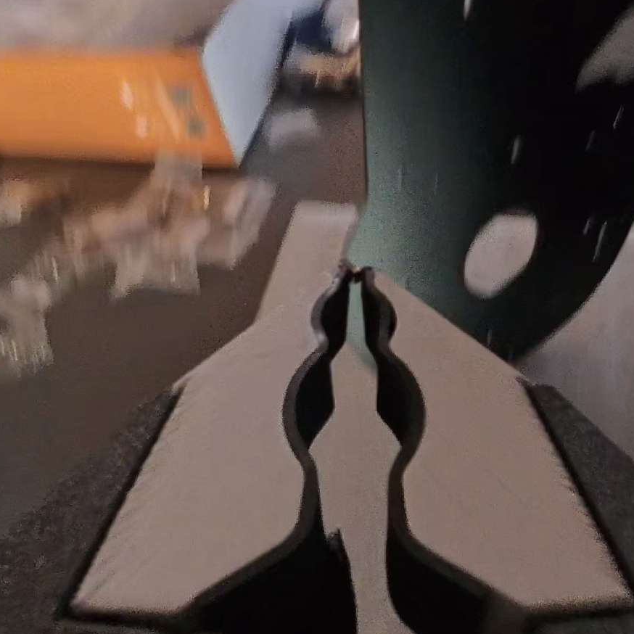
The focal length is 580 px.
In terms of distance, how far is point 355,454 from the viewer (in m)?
0.301

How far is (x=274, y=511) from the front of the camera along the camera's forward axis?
2.93 inches

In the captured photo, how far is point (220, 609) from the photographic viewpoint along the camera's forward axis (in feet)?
0.212

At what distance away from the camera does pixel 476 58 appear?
0.199m

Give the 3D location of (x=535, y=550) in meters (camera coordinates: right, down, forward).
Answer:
(0.027, 0.028, 0.067)

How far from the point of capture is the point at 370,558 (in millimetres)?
271

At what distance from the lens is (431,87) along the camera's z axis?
0.657 feet

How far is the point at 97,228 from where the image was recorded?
438 millimetres

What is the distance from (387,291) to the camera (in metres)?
0.122

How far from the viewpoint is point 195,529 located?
73mm
